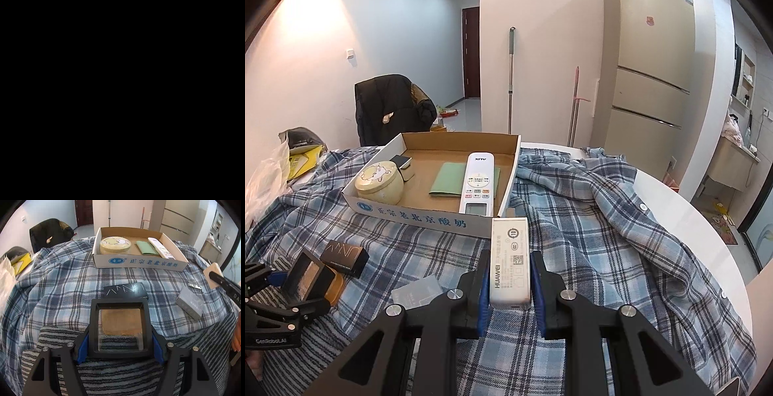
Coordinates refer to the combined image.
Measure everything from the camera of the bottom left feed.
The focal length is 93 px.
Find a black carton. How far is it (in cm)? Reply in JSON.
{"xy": [124, 290], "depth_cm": 14.6}
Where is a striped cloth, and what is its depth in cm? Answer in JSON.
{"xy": [114, 373], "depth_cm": 7.6}
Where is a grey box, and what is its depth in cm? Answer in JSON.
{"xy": [189, 303], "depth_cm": 13.7}
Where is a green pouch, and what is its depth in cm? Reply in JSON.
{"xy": [146, 247], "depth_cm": 23.8}
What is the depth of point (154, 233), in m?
0.27
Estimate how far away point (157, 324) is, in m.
0.14
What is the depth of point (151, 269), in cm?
20.2
